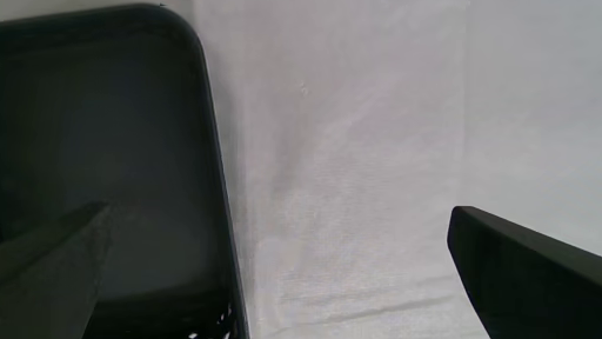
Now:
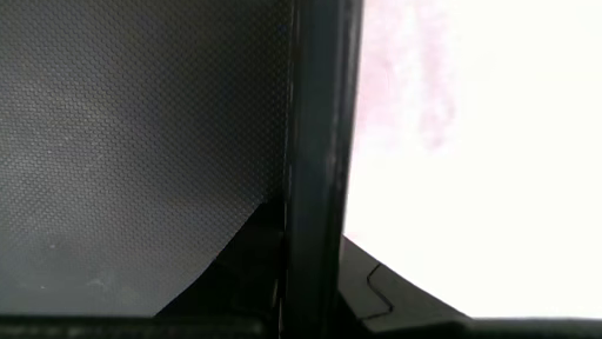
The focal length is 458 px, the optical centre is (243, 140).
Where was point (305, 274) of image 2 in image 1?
on the gripper
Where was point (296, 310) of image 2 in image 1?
on the gripper
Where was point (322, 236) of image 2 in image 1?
on the gripper
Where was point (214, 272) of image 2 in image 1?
on the gripper
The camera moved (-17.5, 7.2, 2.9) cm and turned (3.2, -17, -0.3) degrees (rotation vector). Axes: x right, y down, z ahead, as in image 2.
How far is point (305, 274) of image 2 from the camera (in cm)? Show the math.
In image 1: it moves with the camera, so can't triangulate
Depth by eye: about 7.5 cm
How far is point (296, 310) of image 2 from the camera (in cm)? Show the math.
In image 1: it moves with the camera, so can't triangulate
Depth by eye: about 7.7 cm
